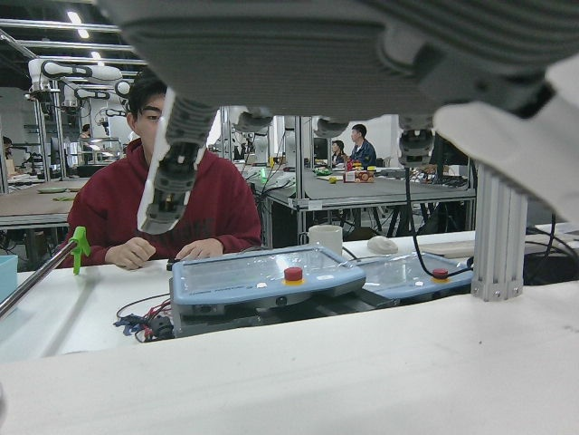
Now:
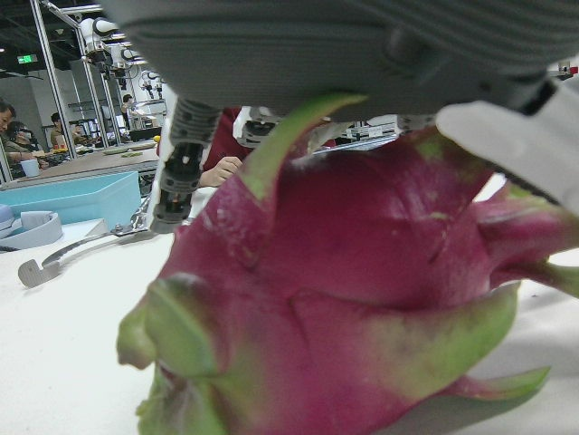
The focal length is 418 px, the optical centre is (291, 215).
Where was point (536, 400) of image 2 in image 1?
out of view
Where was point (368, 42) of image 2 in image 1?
on the gripper
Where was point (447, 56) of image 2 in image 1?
on the gripper
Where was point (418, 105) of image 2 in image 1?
on the gripper
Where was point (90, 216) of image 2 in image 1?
out of view
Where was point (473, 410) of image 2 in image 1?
out of view
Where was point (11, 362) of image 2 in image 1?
out of view
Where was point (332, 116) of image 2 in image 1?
on the gripper
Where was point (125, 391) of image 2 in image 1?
out of view
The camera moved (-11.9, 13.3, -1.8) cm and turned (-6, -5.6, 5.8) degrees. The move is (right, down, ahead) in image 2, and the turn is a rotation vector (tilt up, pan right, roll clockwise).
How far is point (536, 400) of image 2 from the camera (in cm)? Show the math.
In image 1: out of view, so can't triangulate
Estimated depth: about 15.3 cm
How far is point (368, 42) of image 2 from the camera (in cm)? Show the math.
In image 1: it moves with the camera, so can't triangulate
Estimated depth: about 7.2 cm
